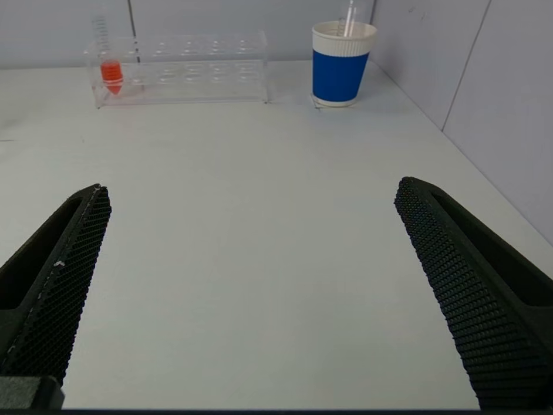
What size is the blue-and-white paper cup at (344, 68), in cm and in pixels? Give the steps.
Real span ≈ 8.6 cm
Edges: (344, 36), (344, 105)
Span in pixels = 105 - 36 = 69 px
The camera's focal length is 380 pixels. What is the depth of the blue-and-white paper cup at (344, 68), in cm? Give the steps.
Depth = focal length * real span / span in pixels = 380 * 8.6 / 69 = 47.4 cm
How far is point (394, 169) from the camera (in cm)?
38.3
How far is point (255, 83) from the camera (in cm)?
53.5
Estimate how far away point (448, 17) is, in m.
0.420
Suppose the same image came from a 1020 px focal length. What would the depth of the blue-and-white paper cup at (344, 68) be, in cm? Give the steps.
Depth = focal length * real span / span in pixels = 1020 * 8.6 / 69 = 127.1 cm
